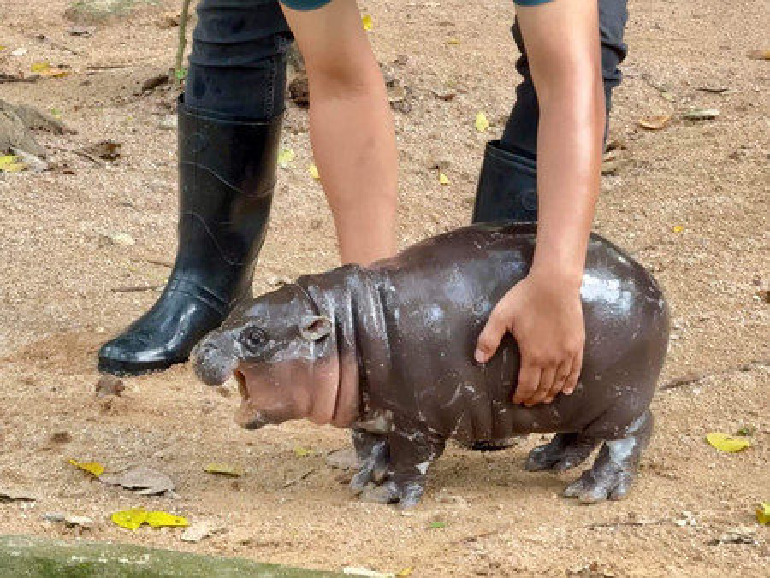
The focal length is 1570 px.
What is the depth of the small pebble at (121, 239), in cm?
434.0
